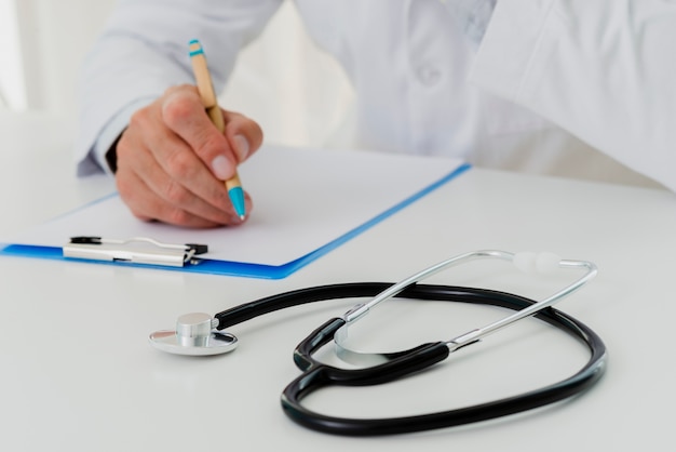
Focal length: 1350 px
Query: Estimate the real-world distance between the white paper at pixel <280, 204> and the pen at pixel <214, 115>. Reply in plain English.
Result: I get 80mm.
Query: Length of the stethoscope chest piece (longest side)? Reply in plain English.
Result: I make the stethoscope chest piece about 44mm.
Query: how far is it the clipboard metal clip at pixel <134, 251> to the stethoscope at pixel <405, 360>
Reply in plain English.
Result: I'd say 252mm.
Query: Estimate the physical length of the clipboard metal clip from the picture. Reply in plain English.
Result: It comes to about 89mm.
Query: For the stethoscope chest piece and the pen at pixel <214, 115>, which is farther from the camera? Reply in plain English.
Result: Probably the pen.
